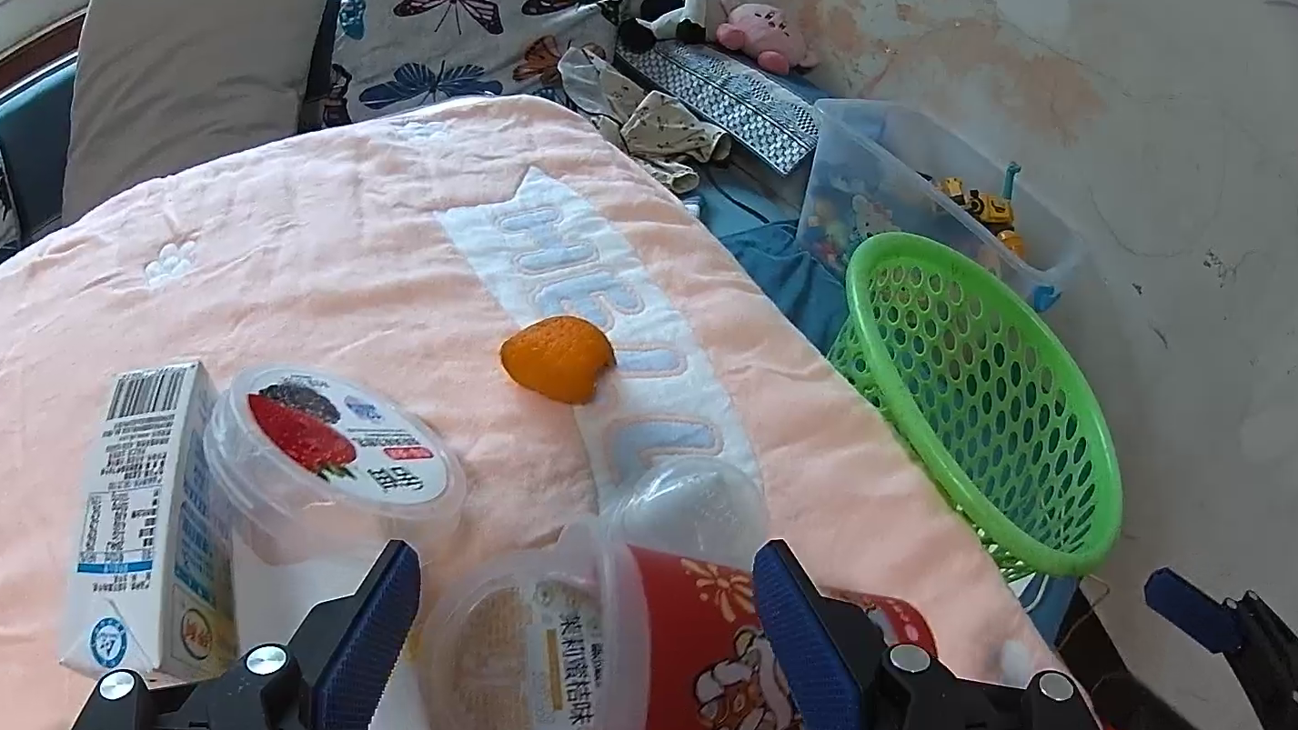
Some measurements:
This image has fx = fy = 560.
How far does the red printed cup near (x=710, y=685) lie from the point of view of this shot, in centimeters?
10.7 cm
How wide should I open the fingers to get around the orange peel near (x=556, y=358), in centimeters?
4.1 cm
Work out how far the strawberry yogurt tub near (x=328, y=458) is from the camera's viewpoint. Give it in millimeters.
149 mm
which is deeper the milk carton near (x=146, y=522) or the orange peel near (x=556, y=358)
The orange peel
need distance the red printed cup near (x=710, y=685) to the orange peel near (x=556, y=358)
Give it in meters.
0.149 m
